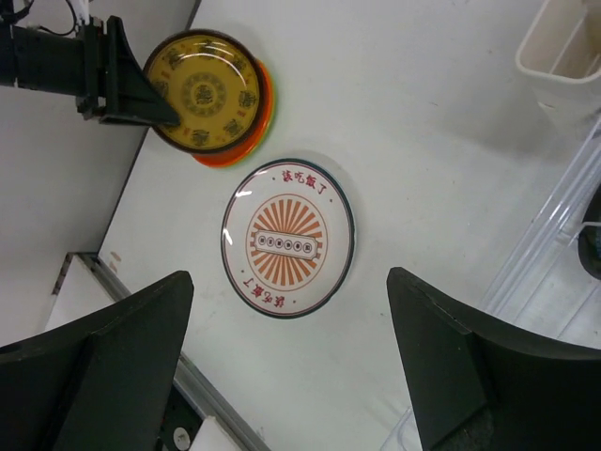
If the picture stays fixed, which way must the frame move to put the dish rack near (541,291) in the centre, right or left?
right
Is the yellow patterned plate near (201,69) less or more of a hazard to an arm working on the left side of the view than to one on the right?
more
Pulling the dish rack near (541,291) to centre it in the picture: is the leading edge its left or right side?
left
